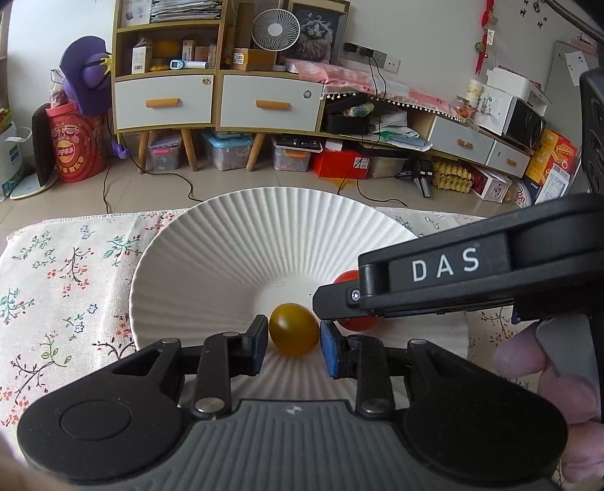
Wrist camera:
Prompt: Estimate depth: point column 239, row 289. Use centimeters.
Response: 18.5 cm.

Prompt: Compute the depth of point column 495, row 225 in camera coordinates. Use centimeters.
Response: 5.1 cm.

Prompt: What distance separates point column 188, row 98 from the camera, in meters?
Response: 0.789 m.

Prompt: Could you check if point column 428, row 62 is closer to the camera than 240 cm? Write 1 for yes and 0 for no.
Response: 1

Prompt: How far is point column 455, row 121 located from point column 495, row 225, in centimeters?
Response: 135.1 cm.

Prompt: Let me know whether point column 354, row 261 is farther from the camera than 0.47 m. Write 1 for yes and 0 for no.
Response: 0

